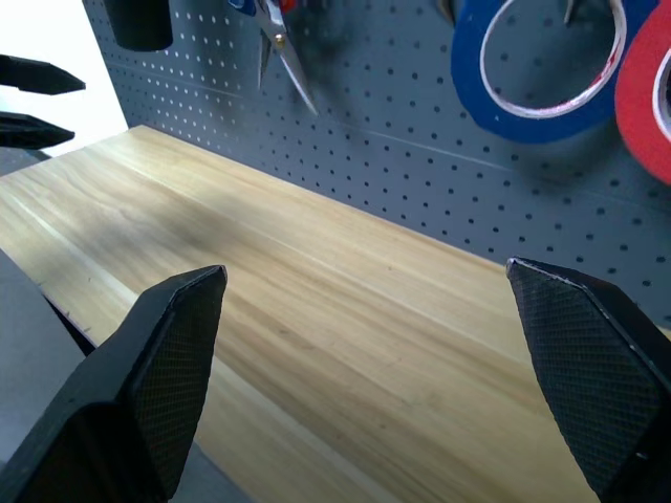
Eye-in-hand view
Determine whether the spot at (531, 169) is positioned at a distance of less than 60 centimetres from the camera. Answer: yep
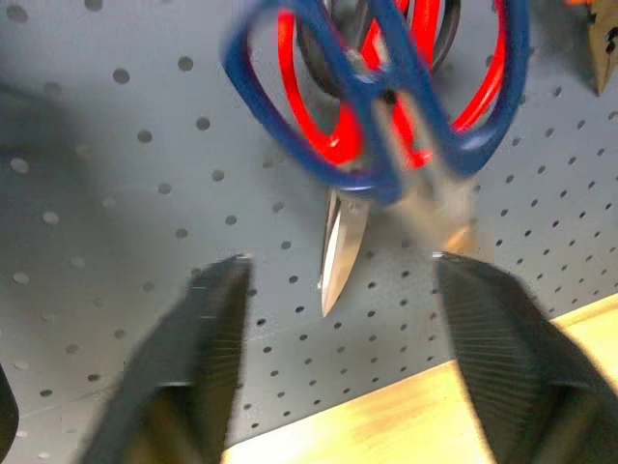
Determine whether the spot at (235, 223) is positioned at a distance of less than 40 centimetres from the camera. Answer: yep
